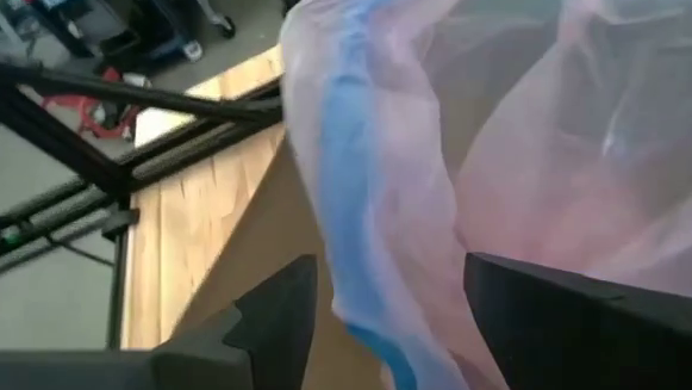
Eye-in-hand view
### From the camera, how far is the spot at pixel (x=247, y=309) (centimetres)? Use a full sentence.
Looking through the camera, the spot at pixel (x=247, y=309) is about 7.3 cm away.

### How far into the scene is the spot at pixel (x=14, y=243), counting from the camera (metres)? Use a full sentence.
Measured from the camera, the spot at pixel (x=14, y=243) is 0.591 m away.

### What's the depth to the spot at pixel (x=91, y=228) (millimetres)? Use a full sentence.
The depth of the spot at pixel (x=91, y=228) is 585 mm.

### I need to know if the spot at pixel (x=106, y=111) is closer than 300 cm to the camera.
Yes.

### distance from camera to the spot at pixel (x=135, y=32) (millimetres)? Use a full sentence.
The spot at pixel (x=135, y=32) sits 2312 mm from the camera.

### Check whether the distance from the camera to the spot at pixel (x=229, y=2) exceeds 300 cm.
No.

